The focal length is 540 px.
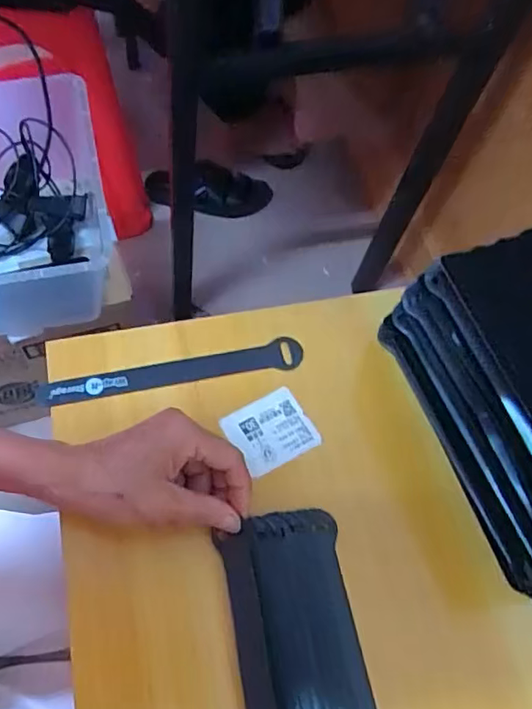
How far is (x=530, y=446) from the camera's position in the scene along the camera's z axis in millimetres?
339

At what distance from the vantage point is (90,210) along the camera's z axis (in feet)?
2.34

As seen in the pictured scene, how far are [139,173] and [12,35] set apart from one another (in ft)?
1.62

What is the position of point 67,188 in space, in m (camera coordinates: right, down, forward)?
(-0.291, -0.239, 0.739)

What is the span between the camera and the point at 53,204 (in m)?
0.69

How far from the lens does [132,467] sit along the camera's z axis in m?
0.30

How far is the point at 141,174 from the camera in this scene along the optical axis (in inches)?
46.16

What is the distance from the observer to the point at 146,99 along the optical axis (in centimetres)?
137.3

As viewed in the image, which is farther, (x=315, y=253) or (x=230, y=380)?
(x=315, y=253)

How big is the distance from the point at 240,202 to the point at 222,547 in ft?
3.05

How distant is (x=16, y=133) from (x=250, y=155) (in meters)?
0.64

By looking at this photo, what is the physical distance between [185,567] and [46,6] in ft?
2.60

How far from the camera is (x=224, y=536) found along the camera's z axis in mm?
339

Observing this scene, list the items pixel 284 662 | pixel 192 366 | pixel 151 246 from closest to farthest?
pixel 284 662 → pixel 192 366 → pixel 151 246

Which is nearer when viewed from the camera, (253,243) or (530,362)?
(530,362)

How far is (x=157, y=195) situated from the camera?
1.17 meters

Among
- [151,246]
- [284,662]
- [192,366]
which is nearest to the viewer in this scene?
[284,662]

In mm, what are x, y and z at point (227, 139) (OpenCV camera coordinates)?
(-99, -464, 1179)

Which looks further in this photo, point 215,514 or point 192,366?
point 192,366

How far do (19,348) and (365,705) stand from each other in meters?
0.58

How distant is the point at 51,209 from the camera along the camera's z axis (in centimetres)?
68.5

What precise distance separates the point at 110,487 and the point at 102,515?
0.02m

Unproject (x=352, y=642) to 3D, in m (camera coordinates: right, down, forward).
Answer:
(0.048, 0.175, 0.334)
